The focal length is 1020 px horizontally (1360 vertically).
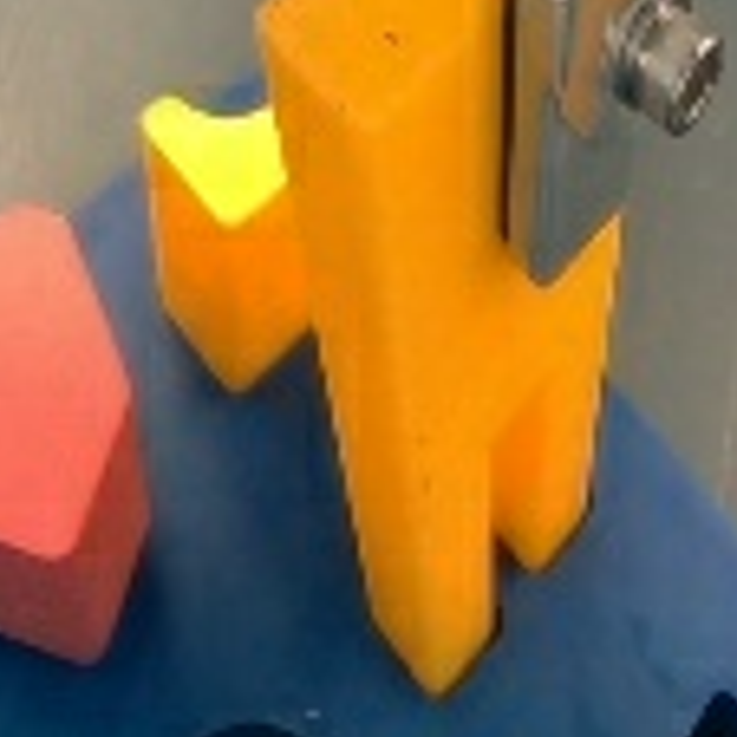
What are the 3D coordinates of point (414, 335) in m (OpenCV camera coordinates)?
(0.007, -0.004, 0.151)

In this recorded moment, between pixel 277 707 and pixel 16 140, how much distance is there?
183 millimetres

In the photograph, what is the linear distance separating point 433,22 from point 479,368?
5.7cm

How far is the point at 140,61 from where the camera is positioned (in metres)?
0.348

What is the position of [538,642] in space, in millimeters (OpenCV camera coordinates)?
(39, 47, 234)

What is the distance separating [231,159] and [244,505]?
59 mm

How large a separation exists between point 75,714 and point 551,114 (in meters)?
0.138

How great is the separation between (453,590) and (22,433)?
84 millimetres

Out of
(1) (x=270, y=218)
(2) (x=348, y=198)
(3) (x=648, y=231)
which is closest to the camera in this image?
(2) (x=348, y=198)

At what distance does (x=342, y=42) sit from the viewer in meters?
0.125

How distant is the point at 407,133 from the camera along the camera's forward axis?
12.6cm

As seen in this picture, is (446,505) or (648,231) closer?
(446,505)

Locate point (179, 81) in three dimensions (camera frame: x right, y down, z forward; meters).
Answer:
(-0.063, -0.073, 0.346)

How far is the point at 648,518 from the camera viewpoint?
9.63 inches

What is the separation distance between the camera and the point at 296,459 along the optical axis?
9.48 inches

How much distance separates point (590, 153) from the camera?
0.139 metres

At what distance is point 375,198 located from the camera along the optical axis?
0.129 m

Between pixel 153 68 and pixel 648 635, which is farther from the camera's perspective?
pixel 153 68

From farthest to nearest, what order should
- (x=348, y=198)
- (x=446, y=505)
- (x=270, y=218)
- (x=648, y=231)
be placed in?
(x=648, y=231) → (x=270, y=218) → (x=446, y=505) → (x=348, y=198)

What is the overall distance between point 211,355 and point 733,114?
0.223 meters

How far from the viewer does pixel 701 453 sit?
0.312 meters

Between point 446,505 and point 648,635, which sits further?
point 648,635

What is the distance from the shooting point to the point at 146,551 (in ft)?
0.742
